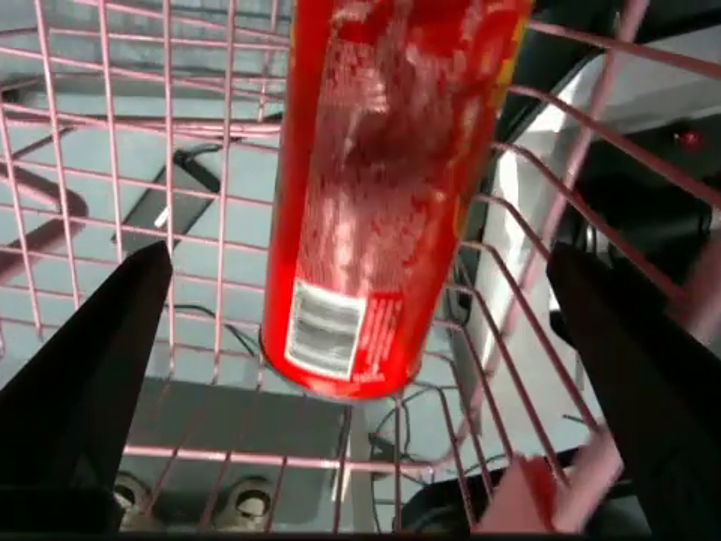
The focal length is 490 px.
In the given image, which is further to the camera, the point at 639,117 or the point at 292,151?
the point at 639,117

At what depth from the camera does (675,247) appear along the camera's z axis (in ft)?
2.264

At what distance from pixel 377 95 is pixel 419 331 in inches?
3.09

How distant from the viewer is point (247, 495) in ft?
3.739

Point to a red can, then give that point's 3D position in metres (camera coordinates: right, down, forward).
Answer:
(370, 196), at (0.003, -0.020, 0.132)

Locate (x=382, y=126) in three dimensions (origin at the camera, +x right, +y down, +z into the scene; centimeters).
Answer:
(0.6, -3.7, 12.3)

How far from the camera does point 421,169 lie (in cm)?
12.9

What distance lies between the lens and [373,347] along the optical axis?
155 mm

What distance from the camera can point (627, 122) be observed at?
1.915 feet

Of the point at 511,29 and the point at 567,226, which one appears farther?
the point at 567,226

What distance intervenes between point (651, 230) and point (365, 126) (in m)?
0.677

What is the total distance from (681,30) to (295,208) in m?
0.598

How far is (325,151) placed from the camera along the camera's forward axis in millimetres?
130

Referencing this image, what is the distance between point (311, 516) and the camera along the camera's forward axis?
1.229 meters

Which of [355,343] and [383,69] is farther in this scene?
[355,343]

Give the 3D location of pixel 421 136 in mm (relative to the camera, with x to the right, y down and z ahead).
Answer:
(16, -34, 124)

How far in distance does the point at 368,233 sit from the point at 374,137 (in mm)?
27

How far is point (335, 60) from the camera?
120 millimetres
